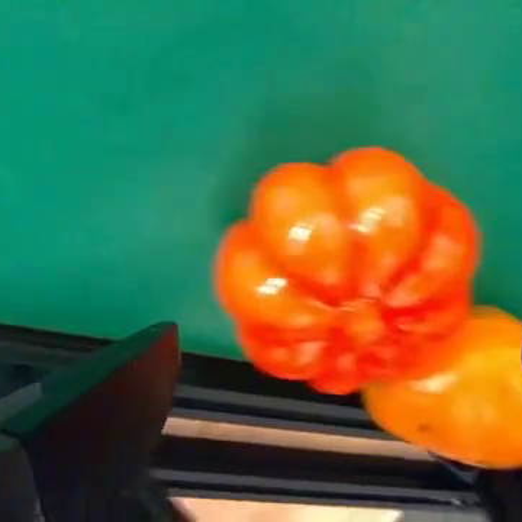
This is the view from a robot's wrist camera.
The gap between the jaw tips and the smooth orange fruit near [464, 399] is about 0.09 metres.
The distance from the fingertips to the ribbed orange-red toy tomato near [347, 268] is 0.03 metres.
